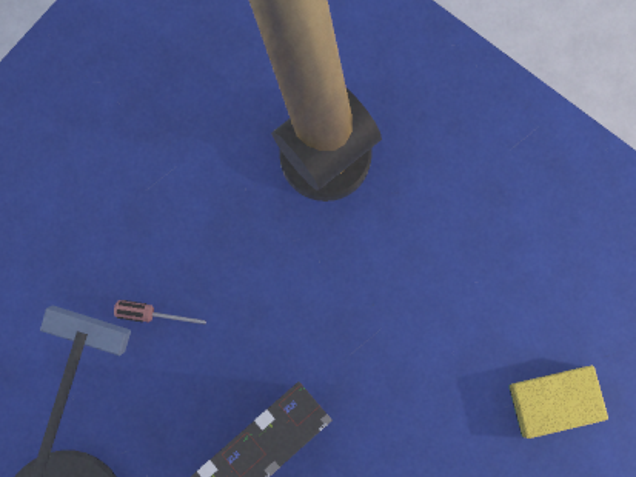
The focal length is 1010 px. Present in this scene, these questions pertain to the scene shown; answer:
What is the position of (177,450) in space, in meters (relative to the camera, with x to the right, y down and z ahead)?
(-0.177, 0.268, 1.299)

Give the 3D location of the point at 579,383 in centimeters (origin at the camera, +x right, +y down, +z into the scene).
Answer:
(33.1, 18.3, 128.0)

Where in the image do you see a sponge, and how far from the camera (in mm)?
[558,402], 1277 mm

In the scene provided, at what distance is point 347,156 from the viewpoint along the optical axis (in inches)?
48.20

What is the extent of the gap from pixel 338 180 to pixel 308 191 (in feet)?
0.134

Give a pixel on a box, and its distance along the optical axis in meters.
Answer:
(244, 465), 1.018 meters

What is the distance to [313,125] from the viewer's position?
3.725 ft

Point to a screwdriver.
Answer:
(145, 313)

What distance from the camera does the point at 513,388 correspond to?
1284mm

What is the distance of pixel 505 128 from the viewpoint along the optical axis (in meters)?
1.369

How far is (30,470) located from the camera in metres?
1.277

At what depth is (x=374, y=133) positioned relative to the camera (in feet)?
4.029

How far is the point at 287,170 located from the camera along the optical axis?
1323mm

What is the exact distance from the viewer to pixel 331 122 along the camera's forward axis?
3.742 ft
